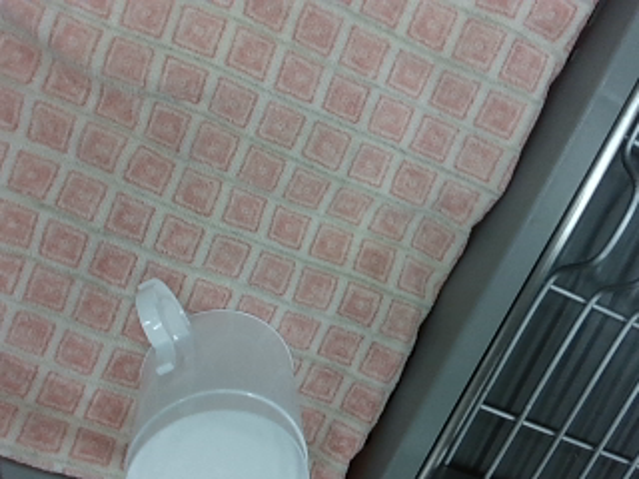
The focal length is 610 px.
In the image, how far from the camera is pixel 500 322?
27.6 centimetres

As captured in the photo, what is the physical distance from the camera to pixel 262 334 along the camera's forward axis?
0.278 metres

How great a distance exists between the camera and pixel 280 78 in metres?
0.261

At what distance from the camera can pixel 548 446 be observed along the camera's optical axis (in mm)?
392

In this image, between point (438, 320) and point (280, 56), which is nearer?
point (280, 56)

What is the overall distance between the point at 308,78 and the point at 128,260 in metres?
0.112

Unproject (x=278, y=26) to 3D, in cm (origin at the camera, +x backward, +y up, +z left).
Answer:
(-25.7, 8.9, 2.1)

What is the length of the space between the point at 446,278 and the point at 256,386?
0.118 meters

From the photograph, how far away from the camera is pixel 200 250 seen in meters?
0.270

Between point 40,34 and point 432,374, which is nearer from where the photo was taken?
point 40,34

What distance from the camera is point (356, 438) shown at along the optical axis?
299 mm

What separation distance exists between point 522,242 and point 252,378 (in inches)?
5.09

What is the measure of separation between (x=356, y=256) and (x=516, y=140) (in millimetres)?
89

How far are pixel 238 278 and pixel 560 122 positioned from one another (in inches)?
6.21

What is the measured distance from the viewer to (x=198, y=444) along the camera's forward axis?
0.213m

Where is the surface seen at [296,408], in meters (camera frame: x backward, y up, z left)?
(-0.241, -0.067, 0.013)

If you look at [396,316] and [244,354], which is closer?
[244,354]

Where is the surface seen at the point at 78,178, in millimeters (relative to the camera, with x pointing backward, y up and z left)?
(-263, 26, 107)

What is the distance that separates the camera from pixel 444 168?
0.916 feet

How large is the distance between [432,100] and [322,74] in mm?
50

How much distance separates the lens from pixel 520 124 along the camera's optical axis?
0.272 m
